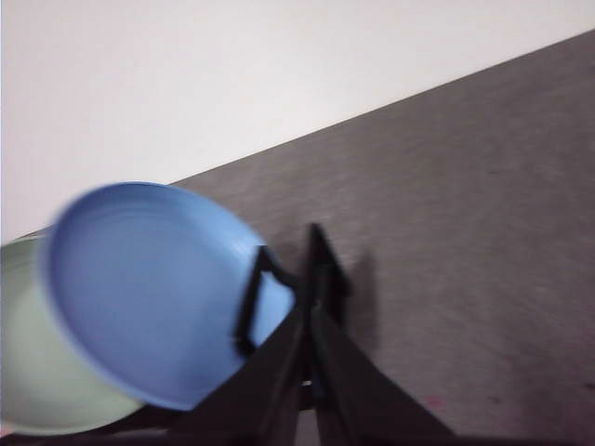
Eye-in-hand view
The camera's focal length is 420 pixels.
- Which way is the green plate seen at 52,395 from the fingertips, left or right, and how far (centimeters)? Return JSON. Positive means right.
- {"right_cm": -20.3}
- After going 6.6 cm forward, am I still short of the green plate seen at 52,395? Return JSON.
- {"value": true}
- Give the up/down error between the gripper's forward axis and the green plate seen at 52,395, measured in the wrist camera view. I need it in centimeters. Return JSON. Positive means up.
- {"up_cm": -18.0}
